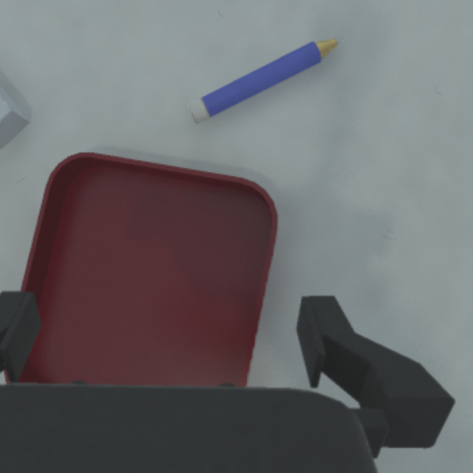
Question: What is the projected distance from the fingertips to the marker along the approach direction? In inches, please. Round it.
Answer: About 6 inches

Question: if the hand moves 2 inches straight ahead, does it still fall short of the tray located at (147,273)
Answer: Yes

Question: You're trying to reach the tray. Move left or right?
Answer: Left

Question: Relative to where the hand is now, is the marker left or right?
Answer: Right

